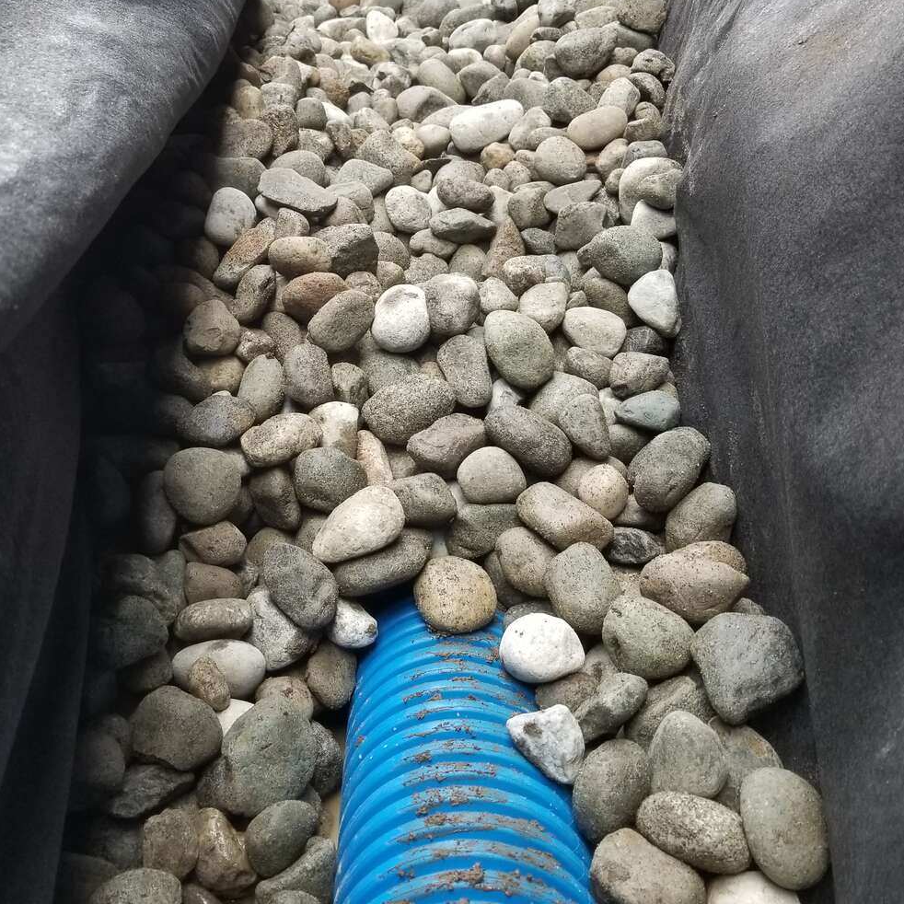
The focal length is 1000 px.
- Looking at this photo, what's the depth of the white rounded stone at (541, 648)?
- Around 57.2 centimeters.
- Distance from camera: which is greater, the gray stone at (784, 828) or the spot at pixel (235, 632)?
- The spot at pixel (235, 632).
- Determine whether the spot at pixel (688, 741) or the spot at pixel (378, 529) is closer to the camera.
- Should be the spot at pixel (688, 741).
- Where along the depth axis is the spot at pixel (663, 406), counting from the camera?
- I'd estimate 67.7 centimeters.
- Judging from the image, how far is the gray stone at (784, 828) from the white rounded stone at (541, 648)?
- I get 15.2 centimeters.
- dist the spot at pixel (378, 529) to the spot at pixel (235, 632)?
- 10.8 centimeters or so.
